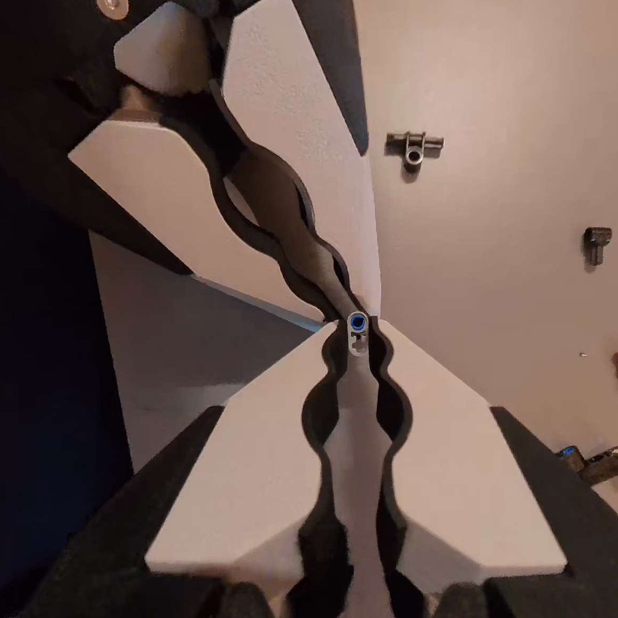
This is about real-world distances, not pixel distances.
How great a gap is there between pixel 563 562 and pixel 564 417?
0.430 ft

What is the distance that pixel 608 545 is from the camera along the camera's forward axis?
0.186 feet

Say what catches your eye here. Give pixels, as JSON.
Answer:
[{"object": "small grey two-hole beam", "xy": [356, 348]}]

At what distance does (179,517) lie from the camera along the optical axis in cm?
6.9

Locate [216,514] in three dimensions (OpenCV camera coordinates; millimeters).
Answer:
(-15, 34, 68)

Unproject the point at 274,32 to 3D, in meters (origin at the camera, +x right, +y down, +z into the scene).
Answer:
(-0.007, -0.062, 0.109)

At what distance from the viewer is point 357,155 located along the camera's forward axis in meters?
0.125

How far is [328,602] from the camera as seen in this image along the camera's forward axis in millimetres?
168

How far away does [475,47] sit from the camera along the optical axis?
191mm

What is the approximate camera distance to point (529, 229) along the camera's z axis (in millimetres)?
178

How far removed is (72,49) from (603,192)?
0.615 ft

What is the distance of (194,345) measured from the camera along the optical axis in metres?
0.195

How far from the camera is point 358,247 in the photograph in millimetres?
140
